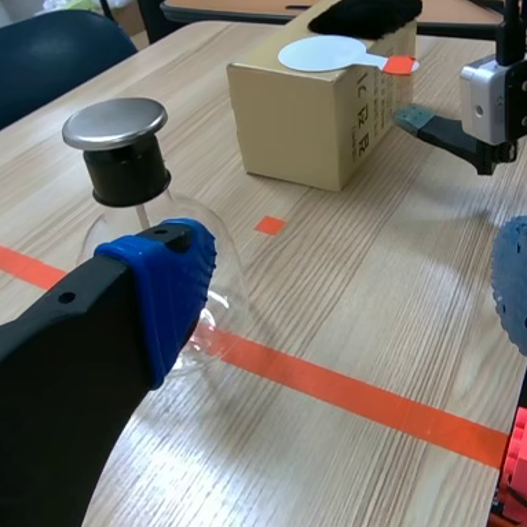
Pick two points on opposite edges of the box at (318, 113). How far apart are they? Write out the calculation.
Actual span ≈ 13.2 cm
Opposite edges: (257, 47), (363, 161)
Span in the image = √((363 − 257)² + (161 − 47)²) = 156 px
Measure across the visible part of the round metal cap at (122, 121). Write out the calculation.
Actual span ≈ 4.8 cm
Opposite edges: (64, 136), (165, 111)
Span in the image = √((165 − 64)² + (136 − 111)²) = 104 px
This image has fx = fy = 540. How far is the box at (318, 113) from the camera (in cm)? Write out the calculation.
Depth = focal length × actual span ÷ span in the image = 540 × 13.2 ÷ 156 = 45.7 cm
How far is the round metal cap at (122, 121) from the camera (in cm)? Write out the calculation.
Depth = focal length × actual span ÷ span in the image = 540 × 4.8 ÷ 104 = 24.9 cm
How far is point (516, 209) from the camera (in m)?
0.415
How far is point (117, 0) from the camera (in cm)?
209.8
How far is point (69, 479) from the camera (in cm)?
8.6
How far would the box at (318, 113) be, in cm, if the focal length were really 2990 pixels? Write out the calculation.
Depth = focal length × actual span ÷ span in the image = 2990 × 13.2 ÷ 156 = 253.0 cm
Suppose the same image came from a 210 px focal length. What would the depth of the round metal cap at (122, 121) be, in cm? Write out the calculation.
Depth = focal length × actual span ÷ span in the image = 210 × 4.8 ÷ 104 = 9.7 cm
